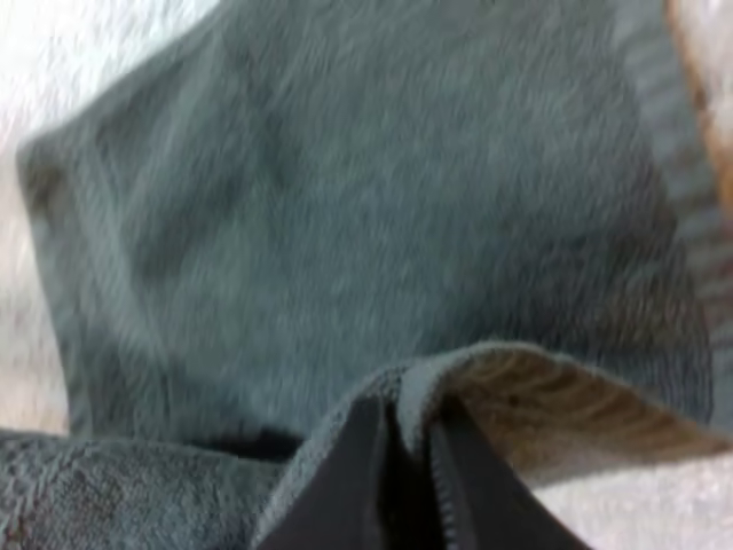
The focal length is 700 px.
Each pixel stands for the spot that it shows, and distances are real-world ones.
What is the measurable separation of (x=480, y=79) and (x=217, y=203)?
0.12m

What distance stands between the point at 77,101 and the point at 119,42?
0.04 meters

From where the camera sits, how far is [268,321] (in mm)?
273

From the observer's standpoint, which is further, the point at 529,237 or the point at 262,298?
the point at 262,298

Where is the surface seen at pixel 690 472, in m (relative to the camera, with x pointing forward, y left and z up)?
(0.198, -0.089, -0.053)

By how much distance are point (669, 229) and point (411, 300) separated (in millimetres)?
84

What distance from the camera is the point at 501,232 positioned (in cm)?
21.3

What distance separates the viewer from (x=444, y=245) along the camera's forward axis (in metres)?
0.23

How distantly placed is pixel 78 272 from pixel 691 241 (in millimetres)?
266

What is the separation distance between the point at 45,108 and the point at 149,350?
0.14 m

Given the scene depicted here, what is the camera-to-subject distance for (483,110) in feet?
0.70

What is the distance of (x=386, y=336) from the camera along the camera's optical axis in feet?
0.80

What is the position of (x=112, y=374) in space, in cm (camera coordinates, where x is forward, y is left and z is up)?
(32.8, 12.3, -4.1)

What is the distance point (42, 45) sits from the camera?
342mm

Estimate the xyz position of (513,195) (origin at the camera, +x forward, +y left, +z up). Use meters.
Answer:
(0.209, -0.041, 0.027)

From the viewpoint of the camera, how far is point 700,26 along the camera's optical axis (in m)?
0.18

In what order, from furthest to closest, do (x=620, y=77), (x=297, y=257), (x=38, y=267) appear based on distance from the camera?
(x=38, y=267)
(x=297, y=257)
(x=620, y=77)

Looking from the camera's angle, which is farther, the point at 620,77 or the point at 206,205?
the point at 206,205

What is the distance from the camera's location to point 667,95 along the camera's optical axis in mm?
187

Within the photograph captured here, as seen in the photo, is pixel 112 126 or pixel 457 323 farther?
pixel 112 126

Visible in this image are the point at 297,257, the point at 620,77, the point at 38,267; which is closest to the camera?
the point at 620,77

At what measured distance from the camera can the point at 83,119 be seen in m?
0.33

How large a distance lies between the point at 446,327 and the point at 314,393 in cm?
6.4
